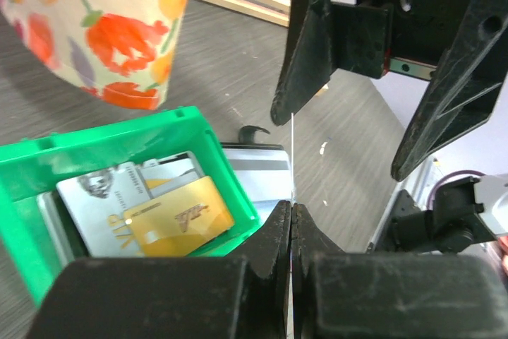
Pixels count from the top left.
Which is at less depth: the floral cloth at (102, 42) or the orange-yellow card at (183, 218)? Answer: the floral cloth
